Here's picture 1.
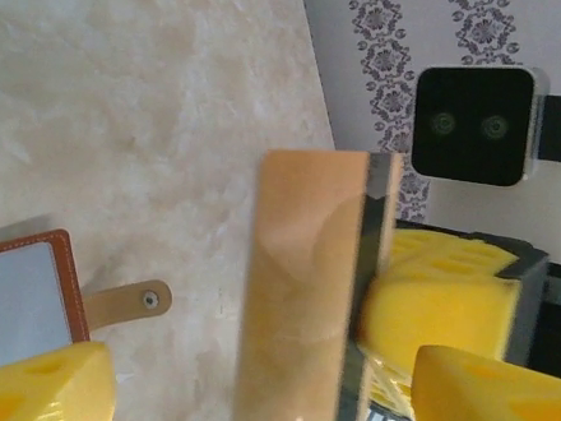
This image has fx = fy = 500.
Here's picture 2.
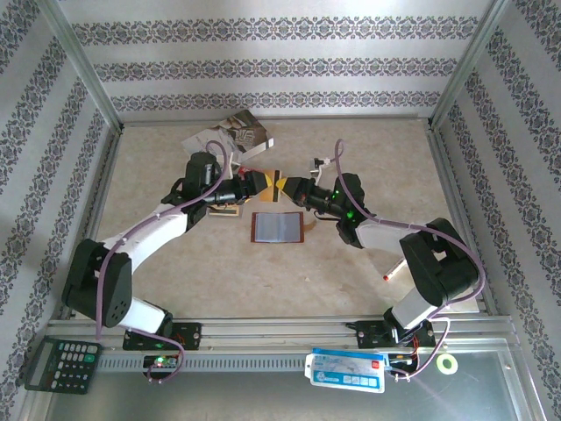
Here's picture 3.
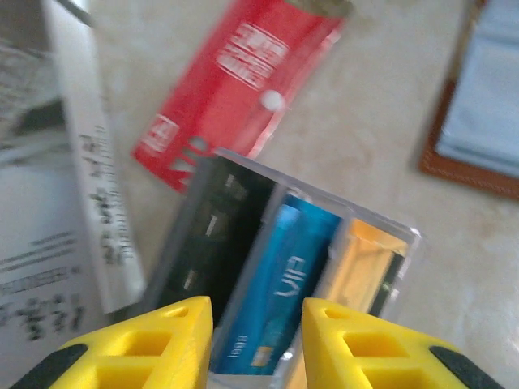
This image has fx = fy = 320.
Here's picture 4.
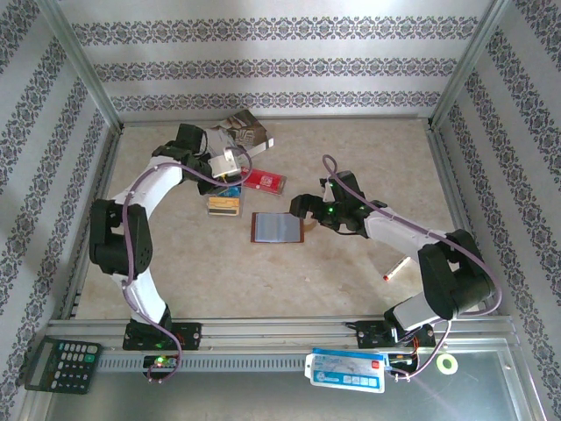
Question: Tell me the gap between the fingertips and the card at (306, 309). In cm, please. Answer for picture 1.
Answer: 1.9

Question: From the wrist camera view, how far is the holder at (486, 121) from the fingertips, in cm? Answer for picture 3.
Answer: 16.6

